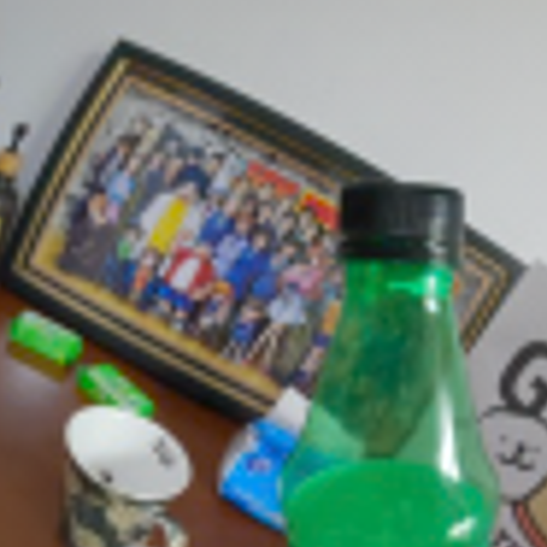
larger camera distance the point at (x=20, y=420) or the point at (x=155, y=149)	the point at (x=155, y=149)
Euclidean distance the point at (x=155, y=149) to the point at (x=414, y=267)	0.584 meters
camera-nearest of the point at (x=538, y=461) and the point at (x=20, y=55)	the point at (x=538, y=461)
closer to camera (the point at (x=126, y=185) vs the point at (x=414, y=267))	the point at (x=414, y=267)
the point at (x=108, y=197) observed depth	0.632 meters
